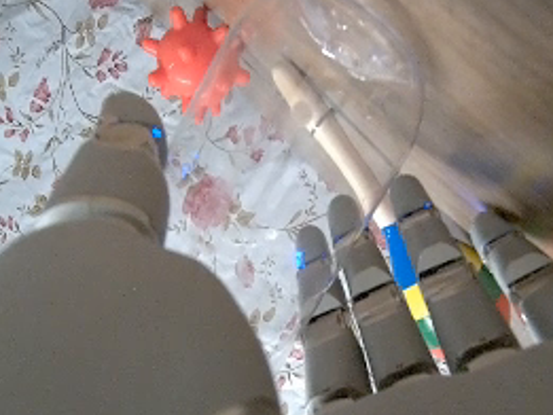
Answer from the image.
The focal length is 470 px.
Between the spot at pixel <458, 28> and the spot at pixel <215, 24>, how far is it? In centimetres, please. Around 26.6 centimetres.
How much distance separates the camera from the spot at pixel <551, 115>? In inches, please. About 4.1 inches.
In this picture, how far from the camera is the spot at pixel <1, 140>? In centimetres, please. About 86.1 centimetres from the camera.
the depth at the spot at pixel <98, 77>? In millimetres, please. About 829 millimetres from the camera.
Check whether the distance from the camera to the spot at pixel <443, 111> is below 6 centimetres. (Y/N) N
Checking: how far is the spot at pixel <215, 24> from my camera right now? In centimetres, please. The depth is 35.0 centimetres.
